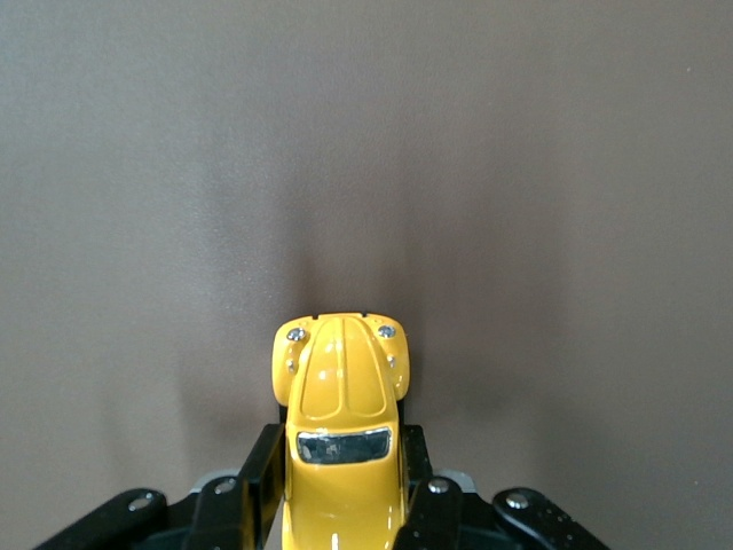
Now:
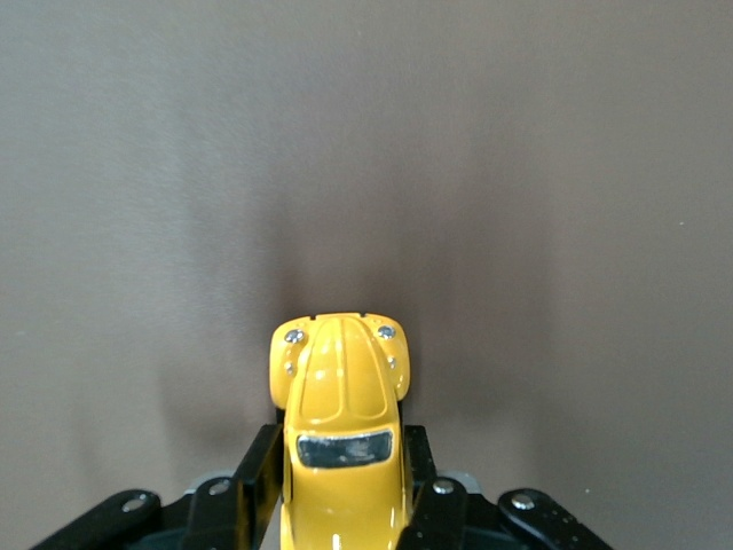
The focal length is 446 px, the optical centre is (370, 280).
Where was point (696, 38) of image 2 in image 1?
[713, 323]
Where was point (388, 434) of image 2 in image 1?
moved
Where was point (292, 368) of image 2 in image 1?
moved
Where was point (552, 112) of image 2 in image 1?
[579, 392]
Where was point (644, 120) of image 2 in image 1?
[664, 395]
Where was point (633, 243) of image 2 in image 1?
[652, 502]
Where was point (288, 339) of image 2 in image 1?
moved
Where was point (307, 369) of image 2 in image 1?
moved
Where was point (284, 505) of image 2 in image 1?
moved
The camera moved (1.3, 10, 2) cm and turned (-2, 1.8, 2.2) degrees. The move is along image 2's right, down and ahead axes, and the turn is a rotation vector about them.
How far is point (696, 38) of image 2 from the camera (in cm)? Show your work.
In image 1: (713, 323)
Lens distortion: small
With the camera's turn undone = (713, 323) rotated by (2, -1.8, -2.2) degrees = (692, 294)
Shift in y = 294 - 38 = 256 px
Pixels from centre = 294 - 280 = 14 px
Depth = (focal length · move down - pixels from centre · move ahead) / shift = (446 · 10 - 14 · 2) / 256 = (4460 - 28) / 256 = 4432 / 256 = 17.3 cm
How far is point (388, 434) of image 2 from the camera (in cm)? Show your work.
In image 1: it moved, so can't triangulate
Estimated depth ≈ 14.2 cm
